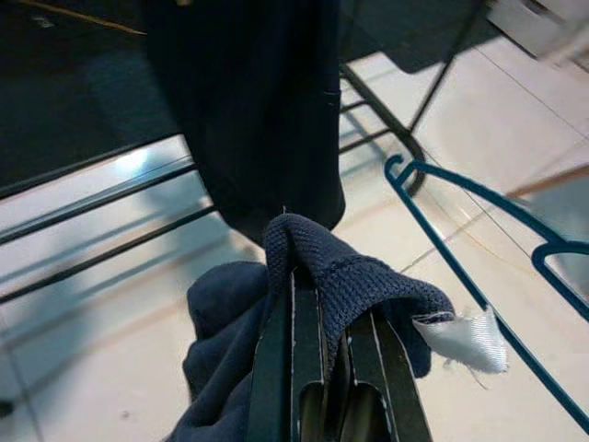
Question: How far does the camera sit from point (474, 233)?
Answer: 98.4 cm.

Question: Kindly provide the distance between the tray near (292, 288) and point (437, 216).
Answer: The camera can't see the tray from here.

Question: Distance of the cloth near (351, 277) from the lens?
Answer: 7.7 cm.

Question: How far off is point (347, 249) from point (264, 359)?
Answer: 3.3 cm.

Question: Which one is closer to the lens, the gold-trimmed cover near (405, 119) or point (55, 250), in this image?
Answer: I don't see any gold-trimmed cover in this image.

